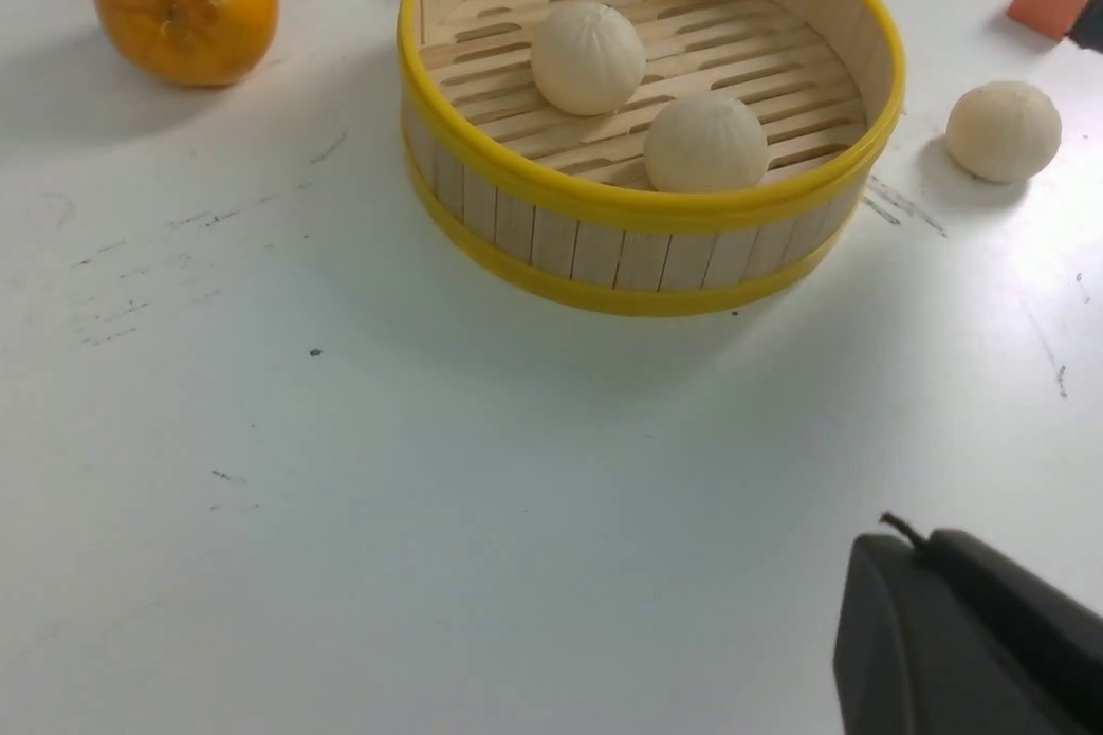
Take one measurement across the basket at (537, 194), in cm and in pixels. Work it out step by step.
Real size ~ 20.2 cm
Edges: (406, 144), (884, 144)
Size in the image = 884 - 406 = 478 px
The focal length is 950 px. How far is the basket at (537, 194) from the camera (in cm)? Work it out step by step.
Depth = focal length * real size / size in the image = 950 * 20.2 / 478 = 40.1 cm
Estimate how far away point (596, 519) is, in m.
0.35
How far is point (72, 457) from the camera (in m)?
0.35
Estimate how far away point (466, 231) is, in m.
0.42
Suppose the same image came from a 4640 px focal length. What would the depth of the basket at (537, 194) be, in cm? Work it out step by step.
Depth = focal length * real size / size in the image = 4640 * 20.2 / 478 = 196.1 cm
